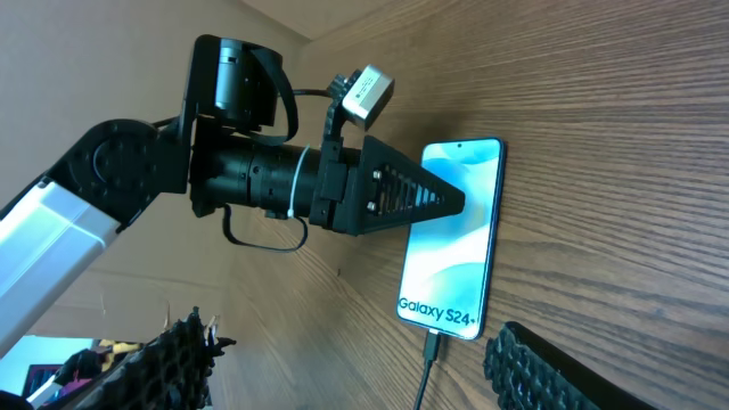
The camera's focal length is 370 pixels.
The remaining forward travel before the fingers are even with the phone is 188 mm.
To grasp the phone, the jaws have to slide right.
